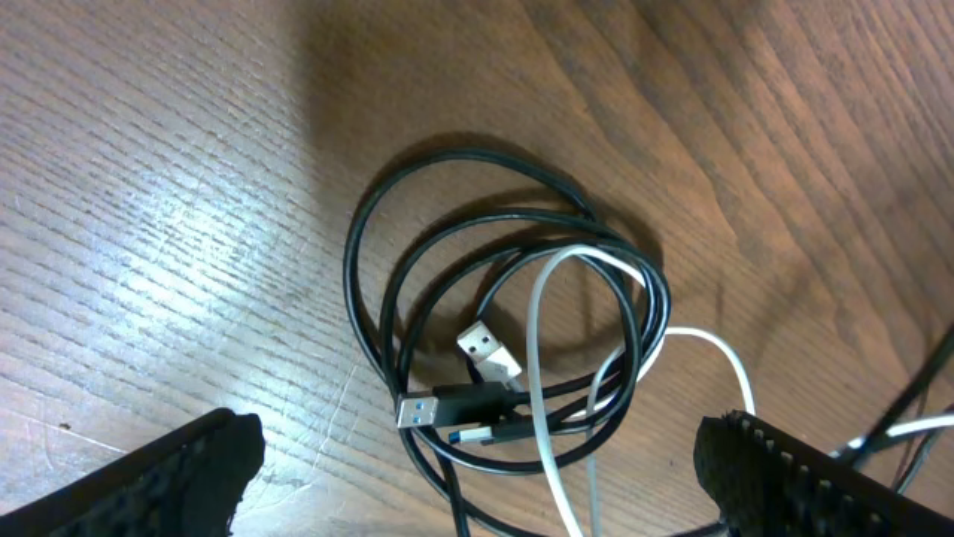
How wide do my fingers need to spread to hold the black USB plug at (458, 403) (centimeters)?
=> Best guess: 1.6 cm.
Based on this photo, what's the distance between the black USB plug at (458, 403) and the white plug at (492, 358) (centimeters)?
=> About 2.3 cm, straight-line.
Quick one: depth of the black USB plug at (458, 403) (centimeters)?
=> 18.6 cm, roughly.
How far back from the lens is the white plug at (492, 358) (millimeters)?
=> 196 mm or so.
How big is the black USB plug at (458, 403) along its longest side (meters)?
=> I'd put the black USB plug at (458, 403) at 0.047 m.
